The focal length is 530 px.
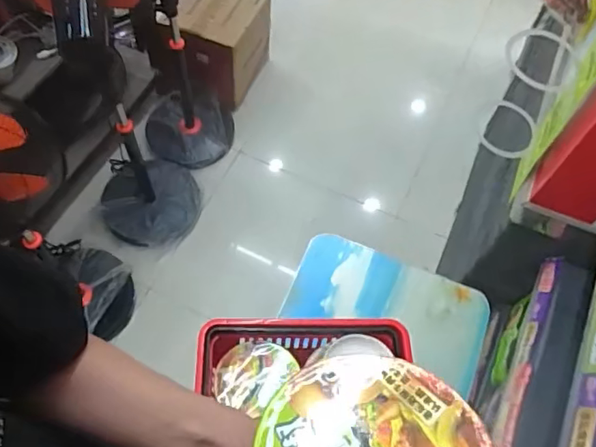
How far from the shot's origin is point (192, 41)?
1676mm

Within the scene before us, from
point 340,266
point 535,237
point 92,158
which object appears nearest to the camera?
point 535,237

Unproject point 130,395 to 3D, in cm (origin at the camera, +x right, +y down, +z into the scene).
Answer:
(-13.8, 14.1, 42.4)

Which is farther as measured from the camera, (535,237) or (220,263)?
(220,263)

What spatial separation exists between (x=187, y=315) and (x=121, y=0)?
0.890 meters

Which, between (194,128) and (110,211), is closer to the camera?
(110,211)

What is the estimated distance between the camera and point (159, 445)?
413 mm

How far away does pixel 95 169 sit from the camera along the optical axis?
155.9cm

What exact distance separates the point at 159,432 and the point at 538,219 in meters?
0.920

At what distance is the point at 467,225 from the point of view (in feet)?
5.158

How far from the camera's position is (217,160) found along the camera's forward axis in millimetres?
1768

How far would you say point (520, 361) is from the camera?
887mm

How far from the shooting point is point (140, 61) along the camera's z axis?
5.826 ft

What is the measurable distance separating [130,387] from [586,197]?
2.453 ft

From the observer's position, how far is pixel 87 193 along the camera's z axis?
61.72 inches

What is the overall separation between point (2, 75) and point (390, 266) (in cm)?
99.4

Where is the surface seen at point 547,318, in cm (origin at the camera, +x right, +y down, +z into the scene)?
(40.9, 15.6, 90.3)

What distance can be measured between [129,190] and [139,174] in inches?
2.29

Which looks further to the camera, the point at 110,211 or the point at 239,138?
the point at 239,138

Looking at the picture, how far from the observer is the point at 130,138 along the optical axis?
1527 millimetres

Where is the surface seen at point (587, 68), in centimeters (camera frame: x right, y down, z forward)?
(41.4, -22.3, 79.3)

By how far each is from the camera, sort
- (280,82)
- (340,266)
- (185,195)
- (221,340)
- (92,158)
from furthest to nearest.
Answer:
1. (280,82)
2. (185,195)
3. (92,158)
4. (340,266)
5. (221,340)

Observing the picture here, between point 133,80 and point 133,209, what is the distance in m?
0.456
